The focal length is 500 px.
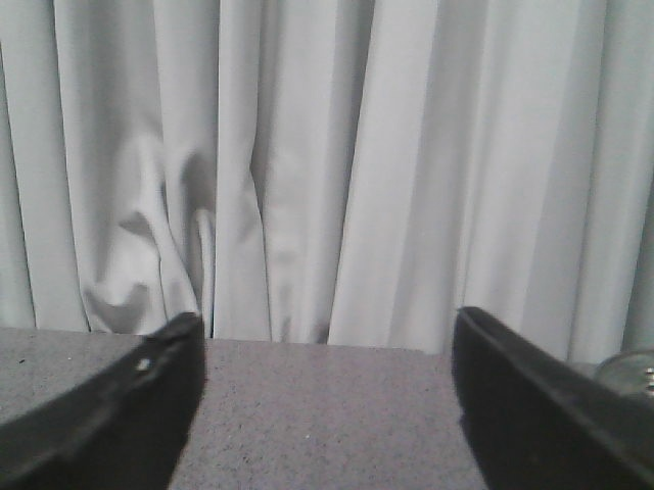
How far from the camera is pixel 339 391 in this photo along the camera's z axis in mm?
569

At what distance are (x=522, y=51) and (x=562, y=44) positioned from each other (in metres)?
0.04

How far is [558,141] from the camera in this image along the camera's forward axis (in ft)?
2.02

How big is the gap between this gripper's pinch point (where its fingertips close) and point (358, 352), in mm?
572

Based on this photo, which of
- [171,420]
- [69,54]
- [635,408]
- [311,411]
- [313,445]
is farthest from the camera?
[69,54]

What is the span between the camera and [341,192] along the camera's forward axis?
65.3cm

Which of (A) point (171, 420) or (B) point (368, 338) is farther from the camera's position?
(B) point (368, 338)

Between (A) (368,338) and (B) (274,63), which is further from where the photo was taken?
(A) (368,338)

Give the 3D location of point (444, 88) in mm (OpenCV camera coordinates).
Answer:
(143, -168, 623)

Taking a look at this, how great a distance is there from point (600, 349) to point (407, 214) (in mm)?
334

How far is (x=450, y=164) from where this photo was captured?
25.78 inches

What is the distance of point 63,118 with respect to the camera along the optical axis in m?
0.59

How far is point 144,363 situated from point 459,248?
639 mm

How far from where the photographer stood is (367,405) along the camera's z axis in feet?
1.79

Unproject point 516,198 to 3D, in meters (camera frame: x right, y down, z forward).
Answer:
(0.239, -0.033, 0.641)

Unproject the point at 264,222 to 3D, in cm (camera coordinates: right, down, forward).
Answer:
(-8.5, -0.3, 67.1)

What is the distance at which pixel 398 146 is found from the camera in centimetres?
62.2

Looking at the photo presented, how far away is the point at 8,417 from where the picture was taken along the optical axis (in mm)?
482

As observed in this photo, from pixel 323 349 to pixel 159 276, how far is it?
0.774 feet

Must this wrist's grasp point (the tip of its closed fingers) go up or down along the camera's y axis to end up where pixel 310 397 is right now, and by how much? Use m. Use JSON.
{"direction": "down", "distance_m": 0.156}

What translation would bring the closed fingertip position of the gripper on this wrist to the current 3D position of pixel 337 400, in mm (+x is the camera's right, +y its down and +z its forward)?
(11, 159, 436)

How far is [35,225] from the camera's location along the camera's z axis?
24.79 inches

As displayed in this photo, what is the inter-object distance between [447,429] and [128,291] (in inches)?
16.55

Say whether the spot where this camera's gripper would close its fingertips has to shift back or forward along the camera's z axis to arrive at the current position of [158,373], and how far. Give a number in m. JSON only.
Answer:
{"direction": "back", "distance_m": 0.031}

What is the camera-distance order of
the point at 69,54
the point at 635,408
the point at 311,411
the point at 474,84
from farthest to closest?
the point at 474,84 → the point at 69,54 → the point at 311,411 → the point at 635,408

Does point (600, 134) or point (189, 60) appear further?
point (600, 134)

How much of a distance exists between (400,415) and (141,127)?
1.541 feet
